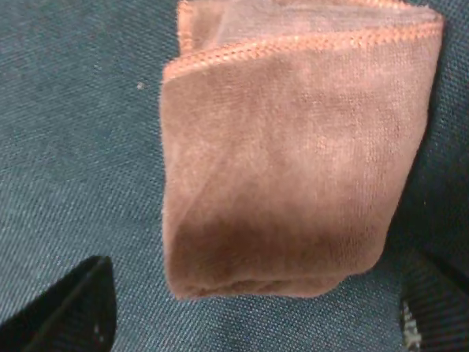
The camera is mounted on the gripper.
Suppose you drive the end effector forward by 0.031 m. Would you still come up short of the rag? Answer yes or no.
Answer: Yes
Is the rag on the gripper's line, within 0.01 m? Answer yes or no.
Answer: No
